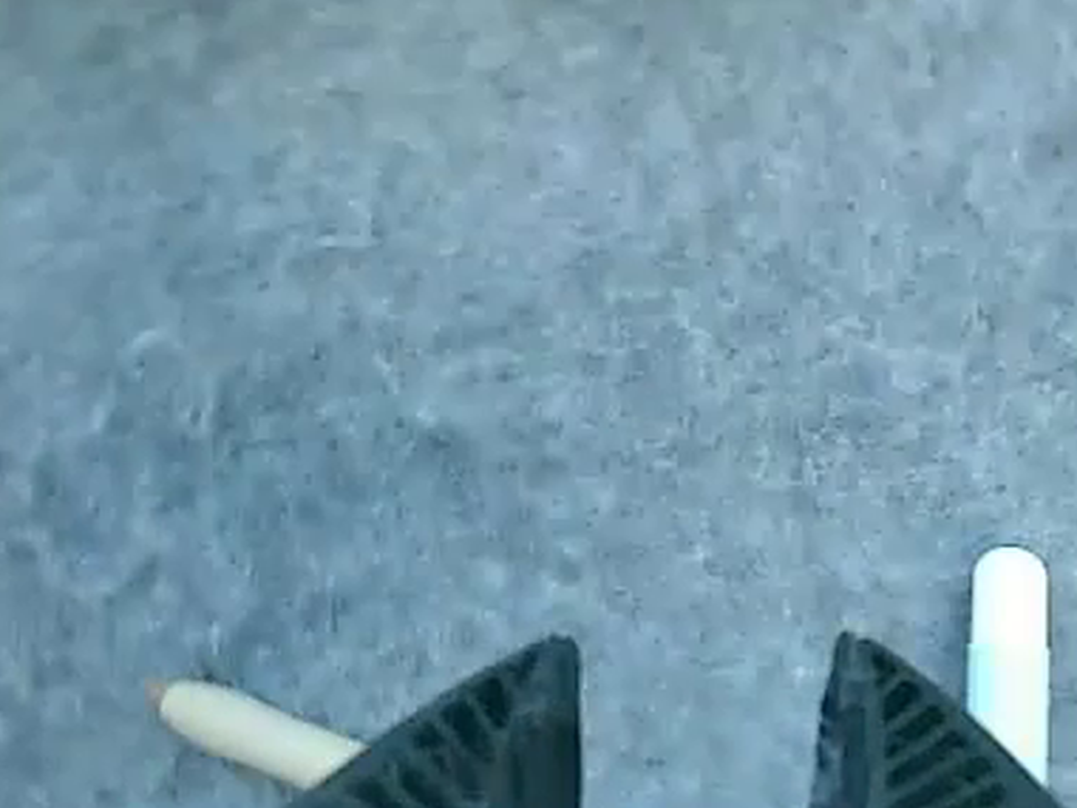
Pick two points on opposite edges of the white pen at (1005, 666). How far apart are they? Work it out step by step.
Real size ~ 1.3 cm
Opposite edges: (965, 666), (1050, 666)
Size in pixels = 1050 - 965 = 85 px
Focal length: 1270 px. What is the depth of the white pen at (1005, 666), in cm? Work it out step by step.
Distance = focal length * real size / size in pixels = 1270 * 1.3 / 85 = 19.4 cm
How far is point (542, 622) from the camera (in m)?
0.220
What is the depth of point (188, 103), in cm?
23.8
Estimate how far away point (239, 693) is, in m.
0.231
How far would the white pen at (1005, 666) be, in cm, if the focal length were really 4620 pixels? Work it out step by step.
Distance = focal length * real size / size in pixels = 4620 * 1.3 / 85 = 70.7 cm
